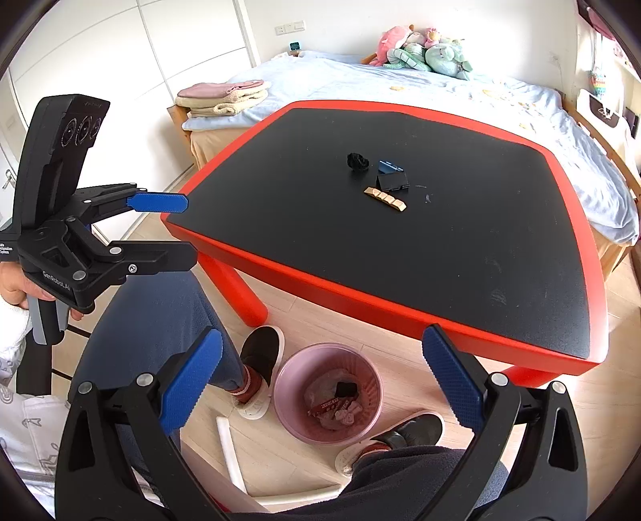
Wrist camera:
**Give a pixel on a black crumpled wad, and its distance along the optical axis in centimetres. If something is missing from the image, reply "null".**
(357, 161), 33.6cm

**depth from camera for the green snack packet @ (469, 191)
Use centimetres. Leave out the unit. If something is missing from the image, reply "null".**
null

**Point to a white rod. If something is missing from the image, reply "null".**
(230, 453)

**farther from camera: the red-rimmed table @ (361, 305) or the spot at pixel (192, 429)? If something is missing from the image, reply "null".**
spot at pixel (192, 429)

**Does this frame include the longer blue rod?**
Nope

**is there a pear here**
Nope

